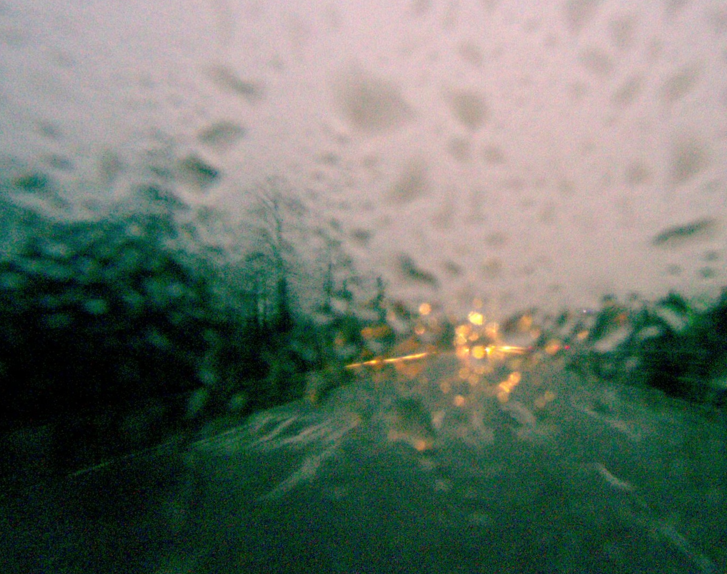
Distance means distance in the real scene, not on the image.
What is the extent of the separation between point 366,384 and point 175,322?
11332 mm

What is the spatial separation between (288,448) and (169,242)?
7552 millimetres

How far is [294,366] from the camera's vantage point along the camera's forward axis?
120ft

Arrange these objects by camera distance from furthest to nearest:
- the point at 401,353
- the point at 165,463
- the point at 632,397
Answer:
the point at 401,353 → the point at 632,397 → the point at 165,463

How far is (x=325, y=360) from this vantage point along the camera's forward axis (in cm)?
4064

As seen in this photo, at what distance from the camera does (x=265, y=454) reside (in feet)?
27.6

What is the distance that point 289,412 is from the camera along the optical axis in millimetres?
14115

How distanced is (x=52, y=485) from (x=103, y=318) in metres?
7.42

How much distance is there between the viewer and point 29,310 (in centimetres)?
4745

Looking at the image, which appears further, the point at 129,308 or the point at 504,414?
the point at 129,308

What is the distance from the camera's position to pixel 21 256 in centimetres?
4757

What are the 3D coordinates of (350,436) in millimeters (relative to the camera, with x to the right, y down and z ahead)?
(-194, 2928, 9546)

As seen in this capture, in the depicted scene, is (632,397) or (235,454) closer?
(235,454)

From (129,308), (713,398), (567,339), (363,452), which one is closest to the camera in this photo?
(363,452)

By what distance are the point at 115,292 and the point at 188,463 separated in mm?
7494

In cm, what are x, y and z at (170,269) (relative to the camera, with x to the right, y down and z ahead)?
(-473, -35, 1408)

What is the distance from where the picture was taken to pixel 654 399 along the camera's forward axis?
11.7 metres

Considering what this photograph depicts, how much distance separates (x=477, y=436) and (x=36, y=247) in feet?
138

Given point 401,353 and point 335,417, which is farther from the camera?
point 401,353

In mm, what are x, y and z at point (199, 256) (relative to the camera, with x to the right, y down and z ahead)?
(-12993, -2223, 45336)

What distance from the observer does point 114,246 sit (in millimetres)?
14597

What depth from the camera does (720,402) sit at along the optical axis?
380 inches

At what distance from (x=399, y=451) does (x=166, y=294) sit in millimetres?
8704
